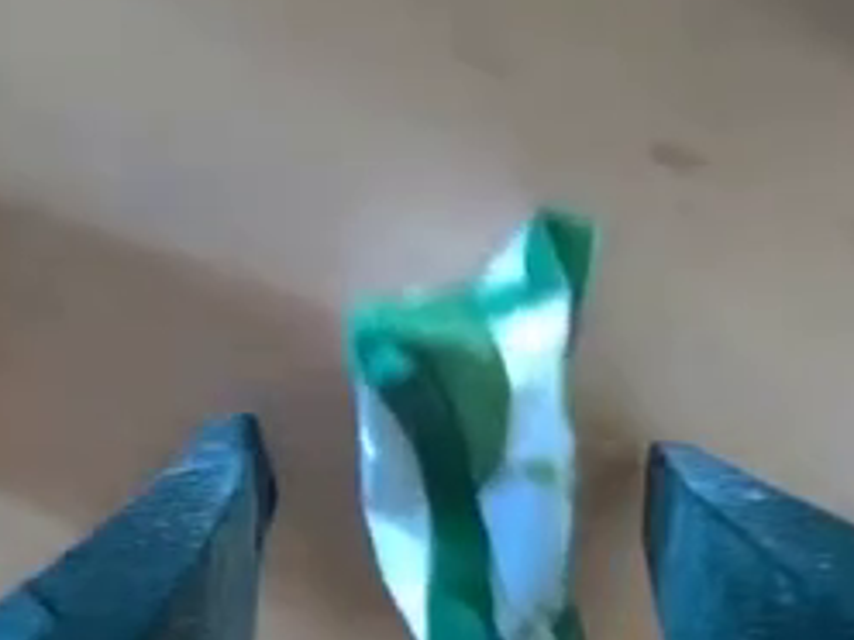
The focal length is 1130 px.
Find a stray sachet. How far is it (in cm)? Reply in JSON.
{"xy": [459, 352], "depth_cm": 9.1}
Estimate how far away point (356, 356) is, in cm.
9.4
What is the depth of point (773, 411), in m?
0.107
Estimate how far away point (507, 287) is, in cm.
9.5
